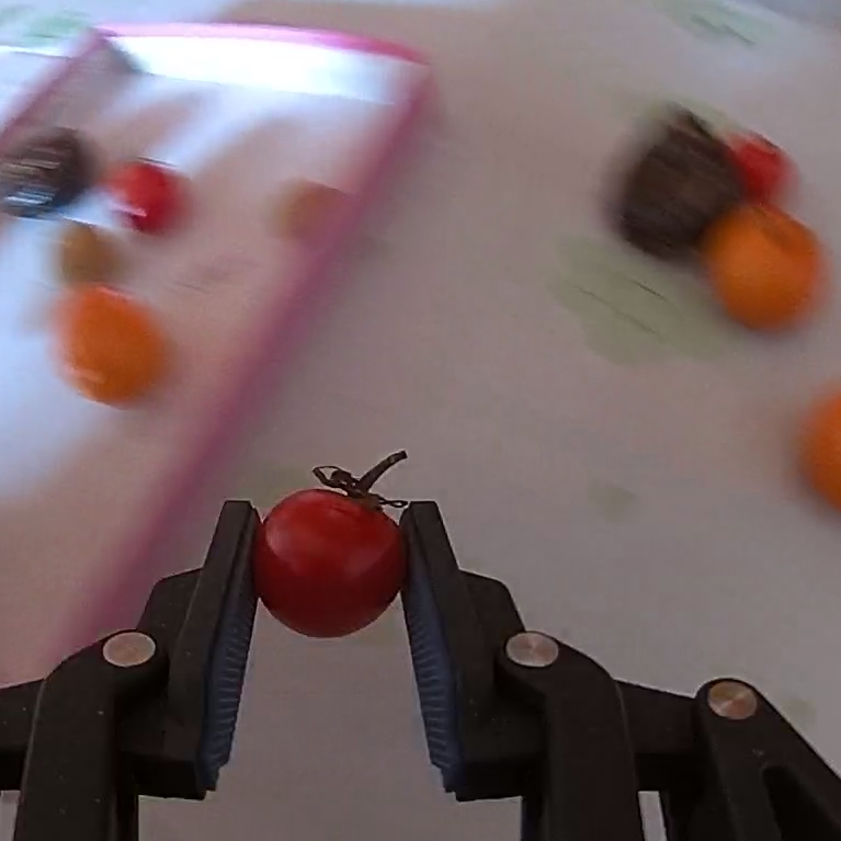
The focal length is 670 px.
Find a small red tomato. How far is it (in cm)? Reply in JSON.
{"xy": [327, 558], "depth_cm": 10.3}
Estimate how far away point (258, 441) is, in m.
0.208
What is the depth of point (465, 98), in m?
0.278
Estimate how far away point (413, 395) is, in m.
0.207
